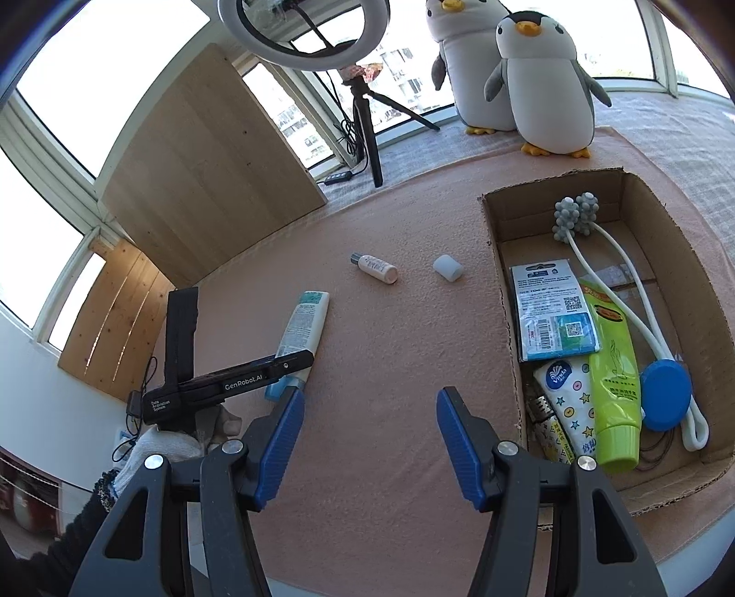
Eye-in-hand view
Question: Report the depth value at the spot at pixel (302,554).
Answer: The distance from the camera to the spot at pixel (302,554) is 0.200 metres.

Question: Tell me if the spot at pixel (126,342) is farther away than the spot at pixel (335,510). Yes or no?
Answer: yes

Question: From the viewpoint of this shot, is the spot at pixel (302,512) under 0.1 metres away? Yes or no?
Answer: no

Question: Is the distance from the camera to the spot at pixel (426,273) greater than the distance to the spot at pixel (540,192)? Yes or no?
Answer: yes

Question: What's the range from the camera to the spot at pixel (507,108)?
Answer: The picture puts the spot at pixel (507,108) at a depth of 0.310 metres.

Question: Distance of the spot at pixel (426,273) relative to the spot at pixel (540,192)?
Answer: The spot at pixel (540,192) and the spot at pixel (426,273) sit about 0.149 metres from each other.

Question: The spot at pixel (126,342) from the spot at pixel (335,510), distance?
Answer: The segment joining the spot at pixel (126,342) and the spot at pixel (335,510) has a length of 0.766 metres.

